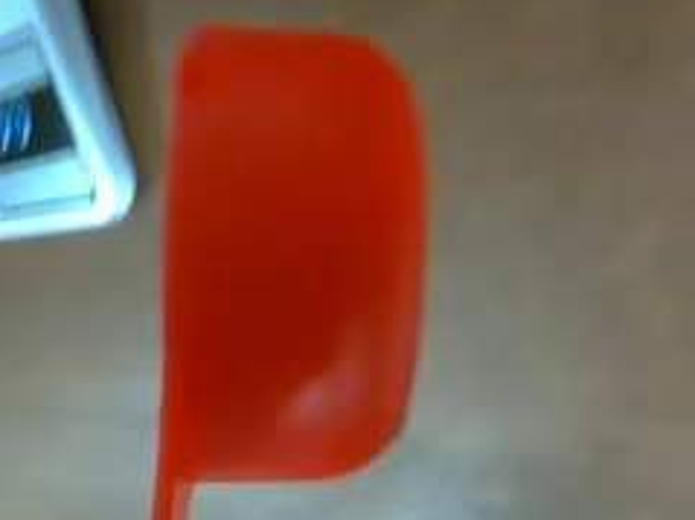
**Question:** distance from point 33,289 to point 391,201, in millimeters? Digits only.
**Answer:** 293

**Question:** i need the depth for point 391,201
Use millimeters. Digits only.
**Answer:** 103

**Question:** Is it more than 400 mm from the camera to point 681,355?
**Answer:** No

